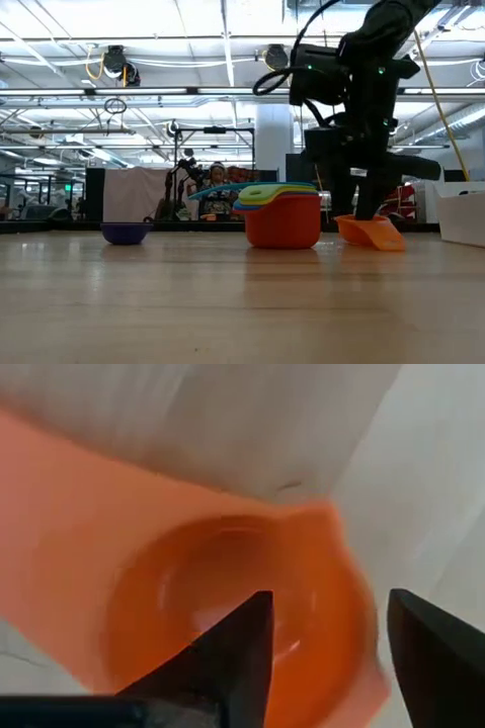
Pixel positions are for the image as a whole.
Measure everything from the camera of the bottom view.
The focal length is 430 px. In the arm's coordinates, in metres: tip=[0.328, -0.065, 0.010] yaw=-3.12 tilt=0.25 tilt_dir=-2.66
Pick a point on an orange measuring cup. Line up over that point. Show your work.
Orange measuring cup: at (195, 587)
Spot straight below the gripper: (314, 587)
Gap right in the picture ≈ -0.033 m
Gap up in the picture ≈ 0.002 m
Picture right, in the arm's axes = (cos(yaw), sin(yaw)) = (cos(-3.12), sin(-3.12)) = (-1.000, -0.022)
Picture up, in the arm's axes = (-sin(yaw), cos(yaw)) = (0.022, -1.000)
Move = gap right × picture right + gap up × picture up = -0.033 × (-1.000, -0.022) + 0.002 × (0.022, -1.000) = (0.033, -0.001) m
Goal = tip + move = (0.328, -0.065) + (0.033, -0.001) = (0.361, -0.066) m
Distance to move = √(0.033² + (-0.001)²) = 0.033 m
Lined up before the move (within 0.02 m)? 0.033 ≥ 0.02, so no
